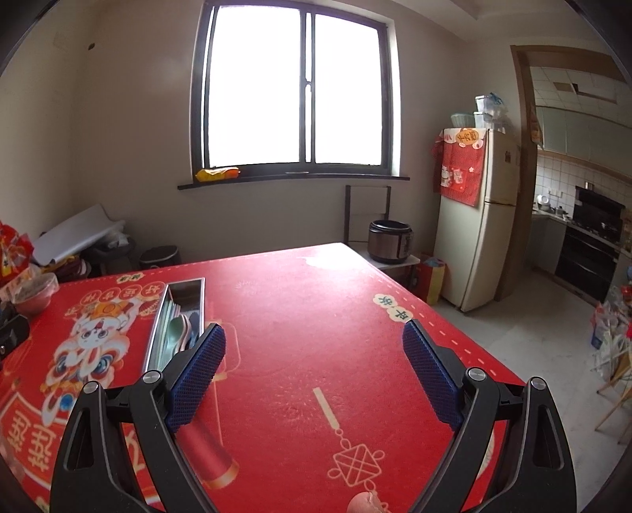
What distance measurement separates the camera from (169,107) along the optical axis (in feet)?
3.290

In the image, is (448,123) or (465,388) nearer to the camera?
(465,388)

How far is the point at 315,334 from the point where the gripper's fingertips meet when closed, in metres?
0.293

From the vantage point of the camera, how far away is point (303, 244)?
1599 mm

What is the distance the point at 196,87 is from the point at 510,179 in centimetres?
215.0

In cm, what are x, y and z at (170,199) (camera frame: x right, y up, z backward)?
(-80.3, 36.2, -119.8)

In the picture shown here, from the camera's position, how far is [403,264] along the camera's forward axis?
1412 mm

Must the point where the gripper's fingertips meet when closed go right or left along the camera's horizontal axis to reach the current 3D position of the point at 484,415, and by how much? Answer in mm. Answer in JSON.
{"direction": "right", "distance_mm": 50}

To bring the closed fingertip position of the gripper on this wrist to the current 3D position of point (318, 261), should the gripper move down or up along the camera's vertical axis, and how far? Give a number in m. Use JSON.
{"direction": "up", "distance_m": 0.038}

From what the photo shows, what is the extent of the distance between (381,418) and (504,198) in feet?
5.809

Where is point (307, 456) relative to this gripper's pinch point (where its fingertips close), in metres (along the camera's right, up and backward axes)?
(-0.005, -0.176, -0.075)

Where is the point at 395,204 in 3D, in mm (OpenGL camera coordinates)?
(635, 437, -1726)

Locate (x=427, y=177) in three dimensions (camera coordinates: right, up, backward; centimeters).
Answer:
(93.4, 68.3, -173.2)

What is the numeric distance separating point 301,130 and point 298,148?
12.7 centimetres

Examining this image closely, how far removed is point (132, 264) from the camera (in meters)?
1.167

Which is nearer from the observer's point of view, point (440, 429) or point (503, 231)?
point (440, 429)

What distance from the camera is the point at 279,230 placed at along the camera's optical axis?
1.503m

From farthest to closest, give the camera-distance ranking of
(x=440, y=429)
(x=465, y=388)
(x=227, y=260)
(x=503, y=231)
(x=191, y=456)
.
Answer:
(x=503, y=231), (x=227, y=260), (x=440, y=429), (x=191, y=456), (x=465, y=388)

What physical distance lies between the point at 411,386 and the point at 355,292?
0.273 m

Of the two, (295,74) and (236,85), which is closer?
(236,85)

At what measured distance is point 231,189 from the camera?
1.307 meters

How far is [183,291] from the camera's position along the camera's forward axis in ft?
1.645

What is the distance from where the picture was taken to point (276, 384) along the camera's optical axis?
1.005 feet

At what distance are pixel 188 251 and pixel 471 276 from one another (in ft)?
6.230

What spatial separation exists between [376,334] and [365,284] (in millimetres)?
185

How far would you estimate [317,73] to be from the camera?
130.6 centimetres

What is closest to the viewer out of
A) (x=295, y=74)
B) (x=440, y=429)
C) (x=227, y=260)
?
(x=440, y=429)
